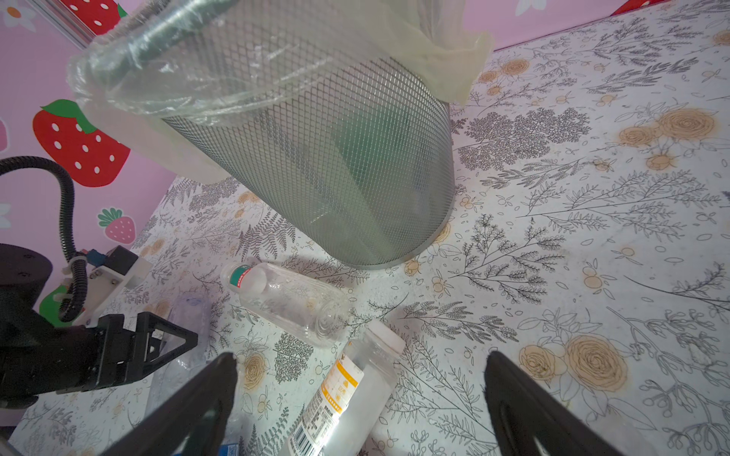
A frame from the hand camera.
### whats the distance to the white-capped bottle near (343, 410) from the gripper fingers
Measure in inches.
Approx. 6.2 in

